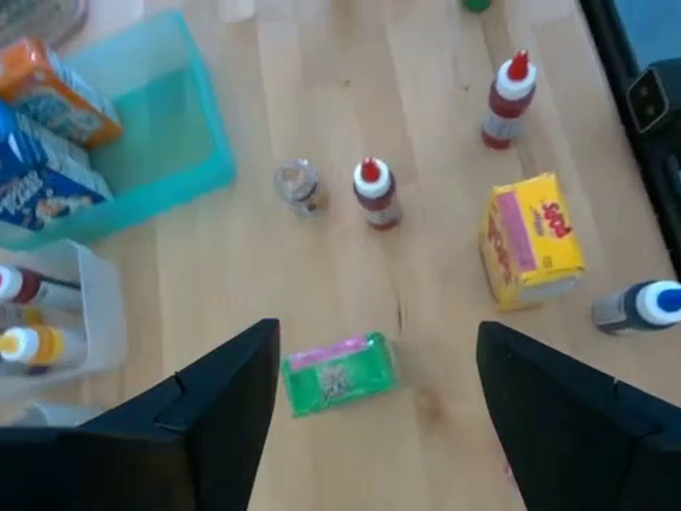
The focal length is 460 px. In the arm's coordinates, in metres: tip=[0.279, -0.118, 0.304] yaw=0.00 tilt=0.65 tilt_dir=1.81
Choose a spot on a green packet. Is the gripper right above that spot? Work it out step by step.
Green packet: at (341, 374)
Going straight down, the gripper lands at: (412, 378)
Gap right in the image ≈ -0.043 m
Gap up in the image ≈ -0.001 m
Image right, in the arm's axes = (cos(yaw), sin(yaw)) = (cos(0.00), sin(0.00)) = (1.000, 0.000)
Image up, in the arm's axes = (-sin(yaw), cos(yaw)) = (0.000, 1.000)
Move = gap right * image right + gap up * image up = -0.043 * (1.000, 0.000) + (-0.001) * (0.000, 1.000) = (-0.043, -0.001) m
Target = tip + move = (0.279, -0.118) + (-0.043, -0.001) = (0.236, -0.119) m
Distance to move = sqrt((-0.043)^2 + (-0.001)^2) = 0.043 m
Lined up (within 0.02 m)? 0.043 >= 0.02, so no
